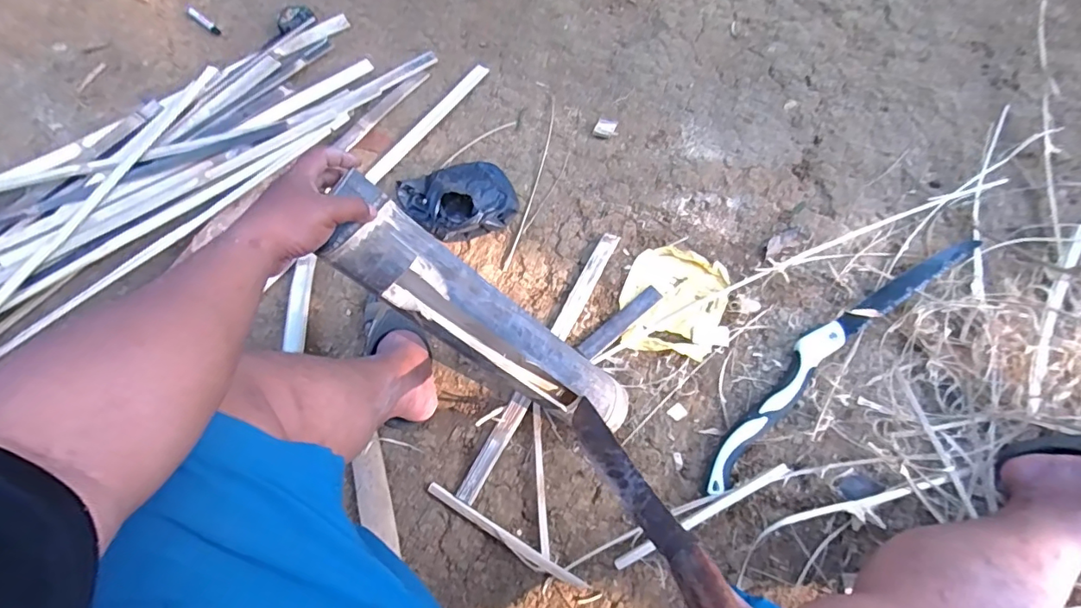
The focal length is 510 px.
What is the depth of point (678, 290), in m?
0.816
